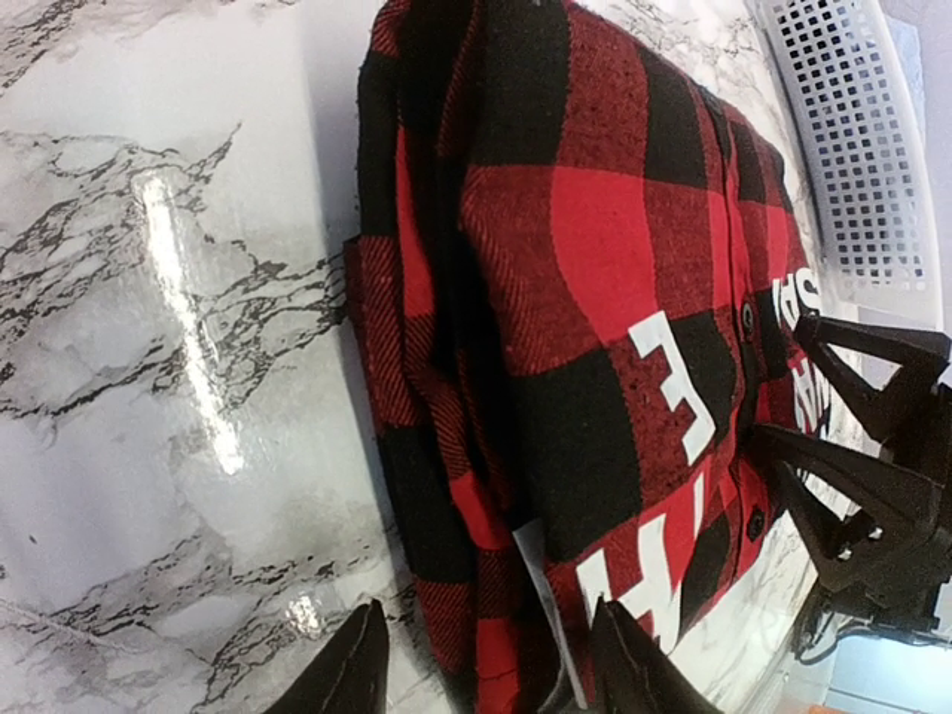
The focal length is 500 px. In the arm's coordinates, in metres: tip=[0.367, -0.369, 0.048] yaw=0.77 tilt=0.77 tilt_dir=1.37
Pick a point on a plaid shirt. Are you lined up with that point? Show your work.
Plaid shirt: at (580, 281)
Going straight down, the gripper lands at: (431, 591)
Offset right in the image ~ 0.019 m
Offset up in the image ~ 0.070 m
Image right, in the arm's axes = (cos(yaw), sin(yaw)) = (cos(0.77), sin(0.77)) = (0.718, 0.696)
Image up, in the arm's axes = (-sin(yaw), cos(yaw)) = (-0.696, 0.718)
Move = offset right * image right + offset up * image up = 0.019 * (0.718, 0.696) + 0.070 * (-0.696, 0.718) = (-0.035, 0.063) m
New position = tip + move = (0.367, -0.369) + (-0.035, 0.063) = (0.332, -0.306) m
Length of the move = sqrt((-0.035)**2 + 0.063**2) = 0.072 m
Lined up (within 0.02 m)? 0.072 >= 0.02, so no
